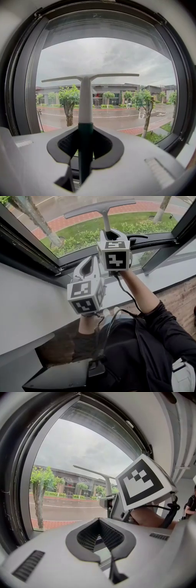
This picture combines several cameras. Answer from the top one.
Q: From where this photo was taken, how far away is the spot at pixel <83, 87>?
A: roughly 9.8 cm
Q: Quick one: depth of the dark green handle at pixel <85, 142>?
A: roughly 7.6 cm
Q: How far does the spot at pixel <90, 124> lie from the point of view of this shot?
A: roughly 8.4 cm
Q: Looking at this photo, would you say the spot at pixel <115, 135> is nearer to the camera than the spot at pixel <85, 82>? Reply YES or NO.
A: YES
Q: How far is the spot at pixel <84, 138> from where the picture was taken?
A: roughly 7.7 cm
